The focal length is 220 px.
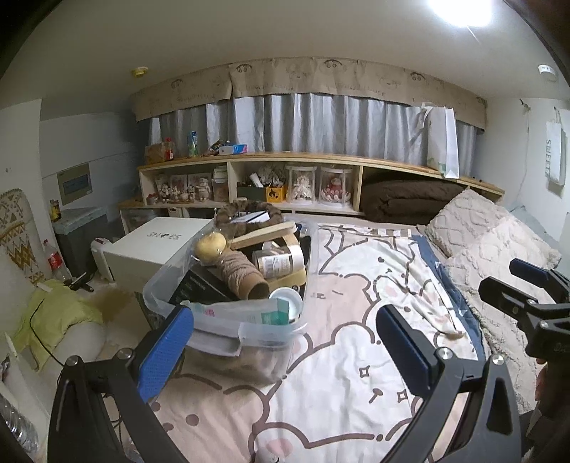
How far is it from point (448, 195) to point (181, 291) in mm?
1199

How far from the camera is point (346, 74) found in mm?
983

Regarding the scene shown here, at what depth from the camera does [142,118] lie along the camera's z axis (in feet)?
4.155

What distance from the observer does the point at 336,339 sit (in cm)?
44.9

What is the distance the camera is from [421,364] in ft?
0.204

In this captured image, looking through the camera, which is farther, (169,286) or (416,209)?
(416,209)

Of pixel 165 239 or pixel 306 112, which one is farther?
pixel 306 112

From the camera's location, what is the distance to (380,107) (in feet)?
3.473

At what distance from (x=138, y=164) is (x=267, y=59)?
1.833 metres

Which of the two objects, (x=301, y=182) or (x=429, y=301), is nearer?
(x=429, y=301)

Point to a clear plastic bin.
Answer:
(249, 328)

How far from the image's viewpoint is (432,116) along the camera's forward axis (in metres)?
0.811

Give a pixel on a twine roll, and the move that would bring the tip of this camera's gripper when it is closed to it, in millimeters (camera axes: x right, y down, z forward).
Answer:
(242,278), offset (-56, 13, 175)

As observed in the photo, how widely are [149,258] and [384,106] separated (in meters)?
1.430

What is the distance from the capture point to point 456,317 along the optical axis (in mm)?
443

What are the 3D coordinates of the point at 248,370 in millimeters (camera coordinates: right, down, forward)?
(-63, 228, 347)

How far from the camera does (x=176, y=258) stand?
1.254 feet

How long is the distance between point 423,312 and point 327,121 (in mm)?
1174

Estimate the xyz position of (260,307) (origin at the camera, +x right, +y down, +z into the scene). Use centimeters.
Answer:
(-2.9, 8.2, 27.7)

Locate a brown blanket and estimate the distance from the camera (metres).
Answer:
[403, 203], 0.941 metres

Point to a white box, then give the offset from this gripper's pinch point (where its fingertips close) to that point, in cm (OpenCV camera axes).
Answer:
[157, 246], offset (-31.6, -3.1, 35.8)

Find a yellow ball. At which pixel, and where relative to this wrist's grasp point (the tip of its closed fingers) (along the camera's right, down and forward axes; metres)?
[211,246], offset (-0.121, -0.032, 0.231)

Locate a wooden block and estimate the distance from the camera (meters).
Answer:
[264,235], 0.397 meters
